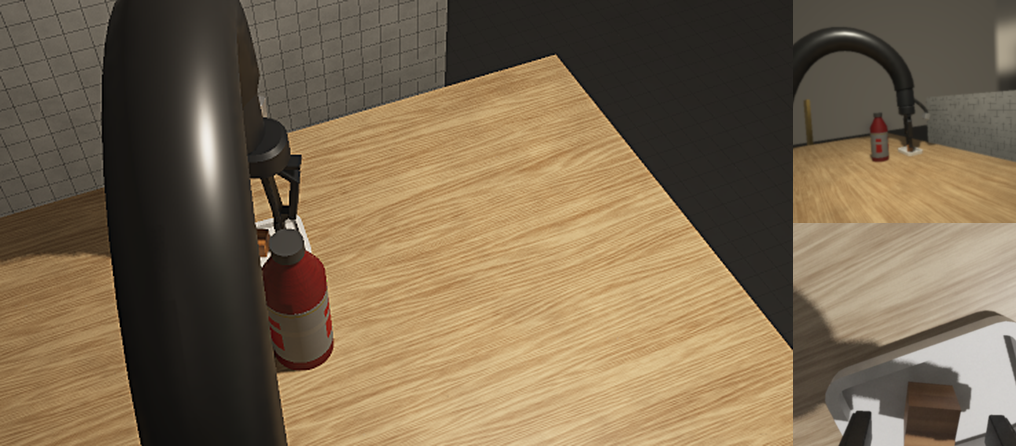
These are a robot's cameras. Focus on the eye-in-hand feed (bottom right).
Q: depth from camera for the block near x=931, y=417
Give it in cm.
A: approximately 10.9 cm
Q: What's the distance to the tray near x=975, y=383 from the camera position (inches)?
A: approximately 5.1 in
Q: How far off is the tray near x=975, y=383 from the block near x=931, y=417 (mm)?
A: approximately 32 mm
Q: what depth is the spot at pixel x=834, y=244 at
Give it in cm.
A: approximately 11.3 cm
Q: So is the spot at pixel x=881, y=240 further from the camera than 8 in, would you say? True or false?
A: false
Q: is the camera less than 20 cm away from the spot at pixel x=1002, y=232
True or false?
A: true
